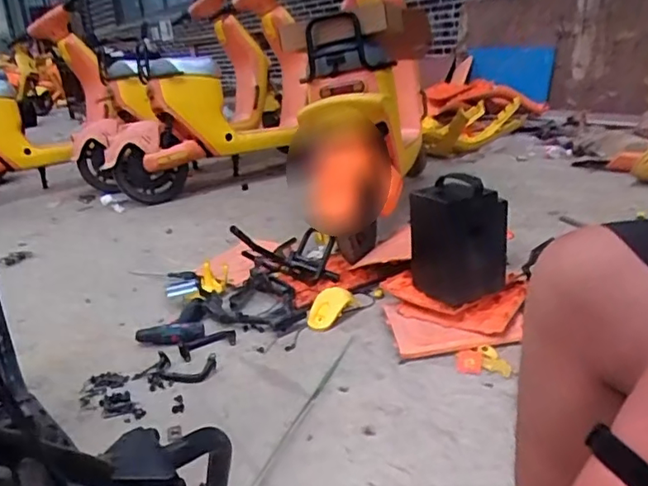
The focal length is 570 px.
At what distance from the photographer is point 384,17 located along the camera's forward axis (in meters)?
1.899

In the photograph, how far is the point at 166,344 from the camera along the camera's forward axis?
57.20 inches

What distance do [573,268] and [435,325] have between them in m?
0.919

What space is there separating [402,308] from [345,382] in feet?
1.021

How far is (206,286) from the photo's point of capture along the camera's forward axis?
5.446ft

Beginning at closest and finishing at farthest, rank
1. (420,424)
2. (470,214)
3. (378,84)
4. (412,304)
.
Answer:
(420,424) < (470,214) < (412,304) < (378,84)

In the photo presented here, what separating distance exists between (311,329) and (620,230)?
1038 millimetres

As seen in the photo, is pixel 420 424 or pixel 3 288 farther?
pixel 3 288

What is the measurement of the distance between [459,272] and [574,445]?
94.8cm

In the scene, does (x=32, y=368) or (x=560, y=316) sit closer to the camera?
(x=560, y=316)

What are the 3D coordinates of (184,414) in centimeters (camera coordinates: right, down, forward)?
(-29.1, 35.9, 118.2)

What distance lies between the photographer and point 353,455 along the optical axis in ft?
3.457

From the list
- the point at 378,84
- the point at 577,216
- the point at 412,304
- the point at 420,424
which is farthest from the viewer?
the point at 577,216

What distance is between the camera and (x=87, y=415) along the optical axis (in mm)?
1186

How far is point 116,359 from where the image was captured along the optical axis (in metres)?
1.444

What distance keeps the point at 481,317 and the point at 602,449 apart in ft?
3.212

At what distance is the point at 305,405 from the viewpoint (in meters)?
1.201

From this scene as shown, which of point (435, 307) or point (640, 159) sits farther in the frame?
point (640, 159)

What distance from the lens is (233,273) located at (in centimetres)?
178.8

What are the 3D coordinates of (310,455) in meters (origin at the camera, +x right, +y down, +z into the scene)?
(-0.026, 0.393, 1.060)

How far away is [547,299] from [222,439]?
314mm

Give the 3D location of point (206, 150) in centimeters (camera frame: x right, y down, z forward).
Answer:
(-55.0, -42.9, 263.9)

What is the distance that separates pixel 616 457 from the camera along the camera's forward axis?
436 millimetres
